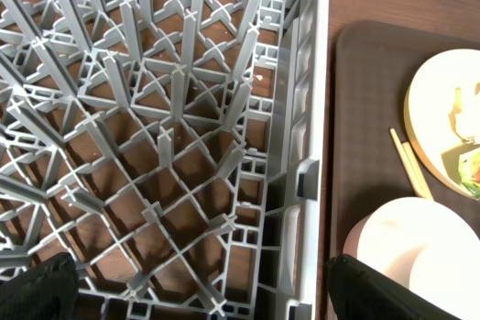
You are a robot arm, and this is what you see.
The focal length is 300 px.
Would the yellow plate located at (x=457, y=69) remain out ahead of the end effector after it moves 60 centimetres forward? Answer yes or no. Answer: No
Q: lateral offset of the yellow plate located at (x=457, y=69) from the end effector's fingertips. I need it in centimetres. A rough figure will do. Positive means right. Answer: 30
